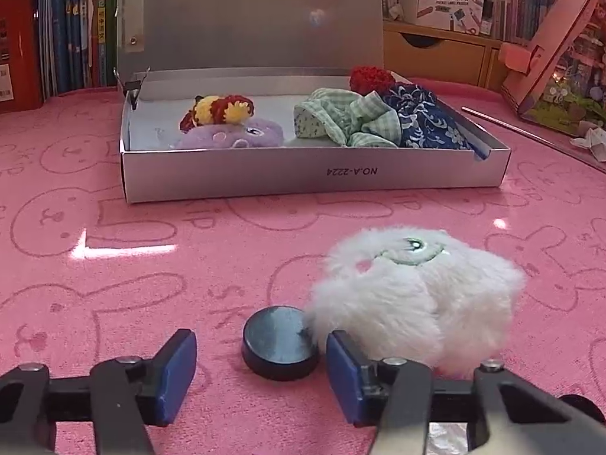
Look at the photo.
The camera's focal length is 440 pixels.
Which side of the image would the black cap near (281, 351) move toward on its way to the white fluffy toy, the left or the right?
Right.
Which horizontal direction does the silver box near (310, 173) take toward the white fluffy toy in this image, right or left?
Right.
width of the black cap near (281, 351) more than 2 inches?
No.
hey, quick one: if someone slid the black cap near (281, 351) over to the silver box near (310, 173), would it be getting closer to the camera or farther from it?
Farther.
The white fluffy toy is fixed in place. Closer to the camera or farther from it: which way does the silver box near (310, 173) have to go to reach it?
Closer.
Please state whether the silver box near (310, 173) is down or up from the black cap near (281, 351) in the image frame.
Up.
